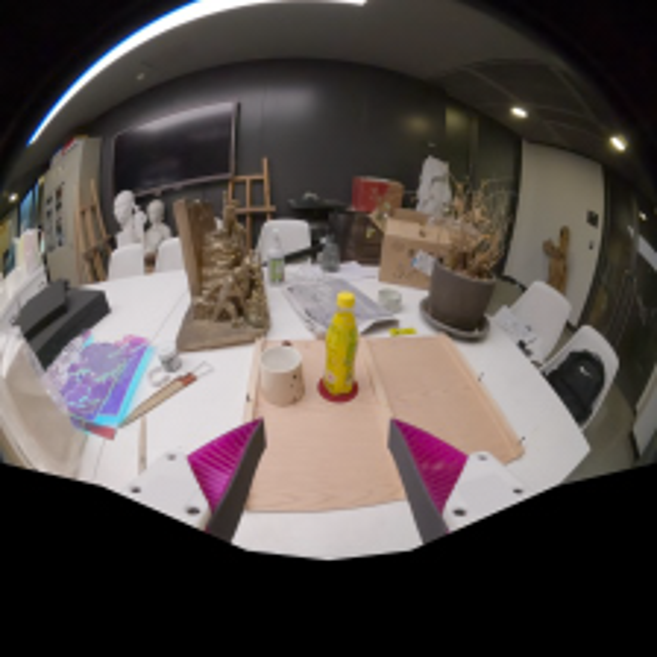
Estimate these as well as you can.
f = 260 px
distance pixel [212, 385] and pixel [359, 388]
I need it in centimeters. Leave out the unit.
34.0

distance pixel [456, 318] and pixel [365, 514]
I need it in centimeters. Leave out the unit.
63.3

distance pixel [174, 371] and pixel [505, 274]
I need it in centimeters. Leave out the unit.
474.9

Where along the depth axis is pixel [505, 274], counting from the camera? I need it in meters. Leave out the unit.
3.619

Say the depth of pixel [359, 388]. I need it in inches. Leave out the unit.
22.5

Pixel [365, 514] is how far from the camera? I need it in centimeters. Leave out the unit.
32.6

